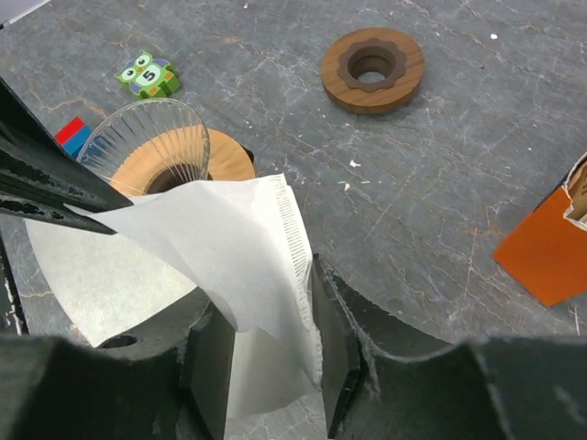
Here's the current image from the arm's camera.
<question>Assess if the white paper coffee filter located at column 203, row 238 is at a larger distance from the camera than the green owl located at column 148, row 76. True or false?</question>
<answer>False</answer>
<question>Distance of the spot at column 138, row 20 from the lens in m?</question>
<answer>0.52</answer>
<question>Who is nearer to the camera, the spot at column 387, row 257 or the spot at column 294, row 143?</question>
<answer>spot at column 387, row 257</answer>
<question>Camera-to-spot at column 550, row 112 range in m?</question>
<answer>0.37</answer>
<question>Camera distance of the spot at column 374, row 221 in m?</question>
<answer>0.36</answer>
<question>How far is the spot at column 481, row 165 from where the picture was taken in m?</question>
<answer>0.36</answer>
